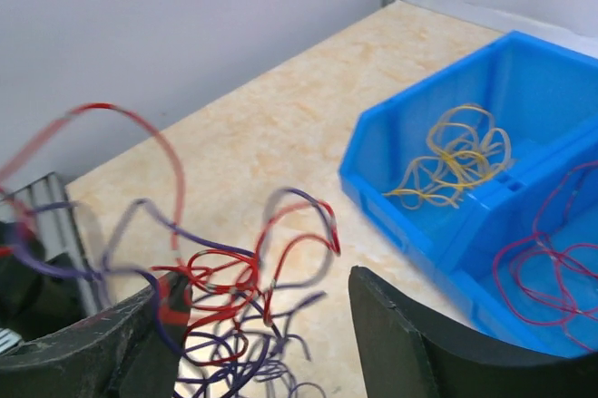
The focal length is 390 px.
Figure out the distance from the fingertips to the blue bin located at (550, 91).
Distance is 40.9 centimeters.
